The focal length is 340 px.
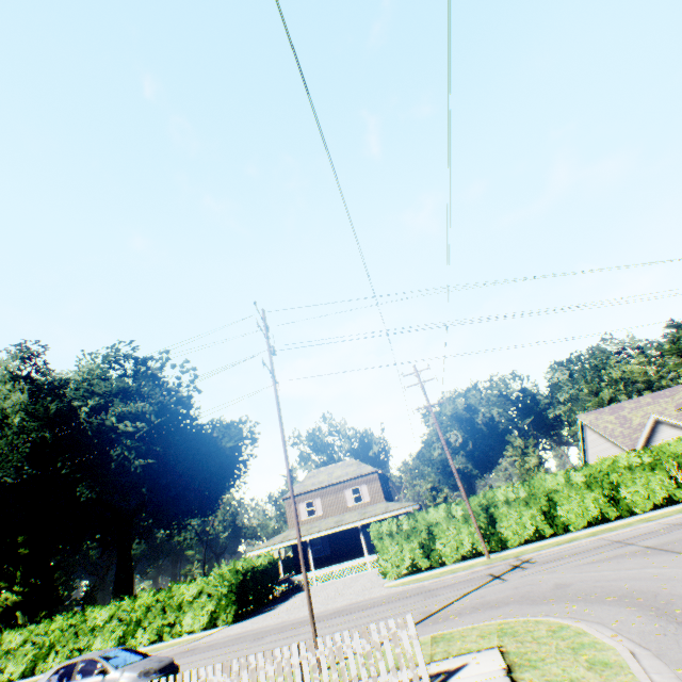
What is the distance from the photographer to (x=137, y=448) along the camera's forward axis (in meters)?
44.0

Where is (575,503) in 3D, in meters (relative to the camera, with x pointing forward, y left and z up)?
(20.05, -13.81, -9.55)

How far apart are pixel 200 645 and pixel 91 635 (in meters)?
11.4

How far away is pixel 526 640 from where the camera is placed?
7.41 meters

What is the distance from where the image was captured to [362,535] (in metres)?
30.7

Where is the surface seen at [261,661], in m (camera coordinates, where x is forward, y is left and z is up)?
(7.19, 1.67, -6.75)

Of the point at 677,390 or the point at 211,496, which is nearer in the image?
the point at 677,390

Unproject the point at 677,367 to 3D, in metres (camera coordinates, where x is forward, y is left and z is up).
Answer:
(72.56, -71.54, -5.56)

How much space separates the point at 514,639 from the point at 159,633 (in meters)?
24.6

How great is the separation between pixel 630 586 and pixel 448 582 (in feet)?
29.3

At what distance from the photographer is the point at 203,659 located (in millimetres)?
14492

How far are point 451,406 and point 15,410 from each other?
214 ft

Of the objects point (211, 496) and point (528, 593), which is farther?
point (211, 496)

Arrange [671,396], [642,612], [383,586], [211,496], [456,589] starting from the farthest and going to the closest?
[211,496], [671,396], [383,586], [456,589], [642,612]

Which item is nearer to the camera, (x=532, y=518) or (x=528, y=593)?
(x=528, y=593)

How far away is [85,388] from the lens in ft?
151

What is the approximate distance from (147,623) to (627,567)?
87.0 feet

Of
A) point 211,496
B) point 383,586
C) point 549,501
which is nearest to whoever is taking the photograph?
point 383,586

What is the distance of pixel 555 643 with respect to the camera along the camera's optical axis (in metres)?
6.95

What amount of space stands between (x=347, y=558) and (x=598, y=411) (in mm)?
29045

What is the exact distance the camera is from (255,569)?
2566 cm

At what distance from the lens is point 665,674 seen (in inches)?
205

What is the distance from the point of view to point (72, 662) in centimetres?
1109
